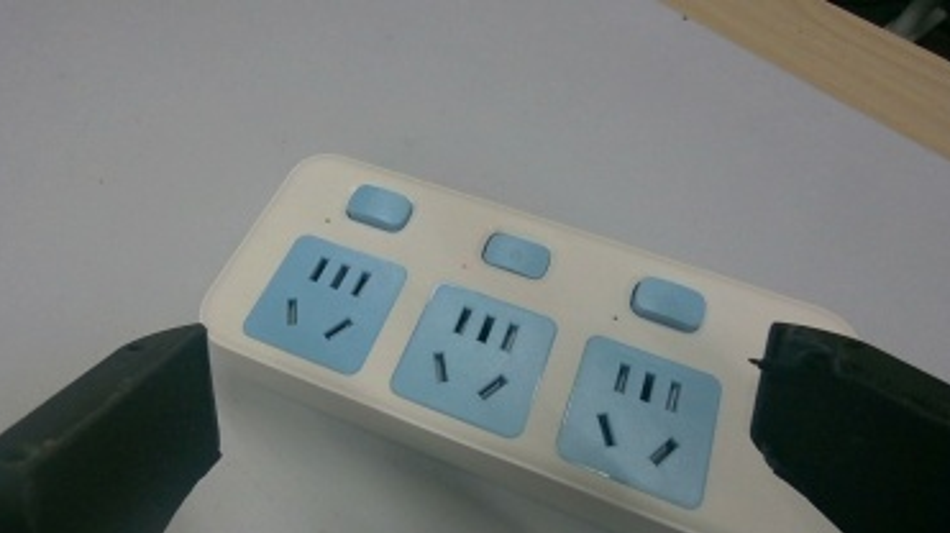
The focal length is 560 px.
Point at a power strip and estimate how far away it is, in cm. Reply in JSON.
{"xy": [521, 344], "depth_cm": 14.2}
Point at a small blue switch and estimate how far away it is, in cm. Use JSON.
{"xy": [380, 208], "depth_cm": 16.1}
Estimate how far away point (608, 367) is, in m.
0.139
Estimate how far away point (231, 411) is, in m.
0.165
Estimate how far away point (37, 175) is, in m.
0.210
